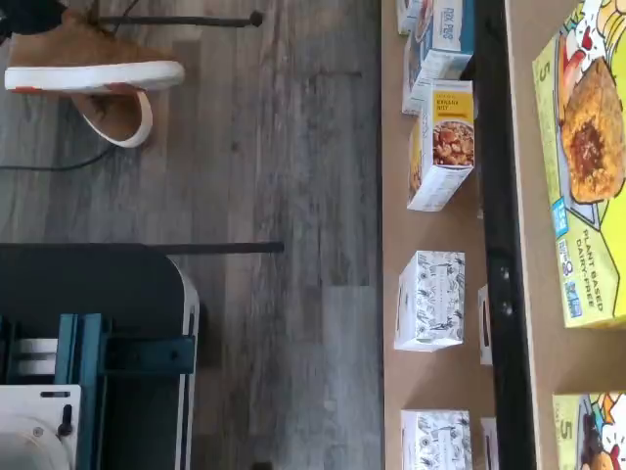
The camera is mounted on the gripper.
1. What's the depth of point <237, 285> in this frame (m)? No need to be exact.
It's about 1.04 m away.
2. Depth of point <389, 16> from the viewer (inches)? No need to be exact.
Depth: 40 in.
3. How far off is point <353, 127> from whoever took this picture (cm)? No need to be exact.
Its depth is about 110 cm.
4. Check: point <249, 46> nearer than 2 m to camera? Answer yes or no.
yes
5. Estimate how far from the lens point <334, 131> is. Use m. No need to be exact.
1.10 m or so.
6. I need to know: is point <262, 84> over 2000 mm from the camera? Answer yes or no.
no
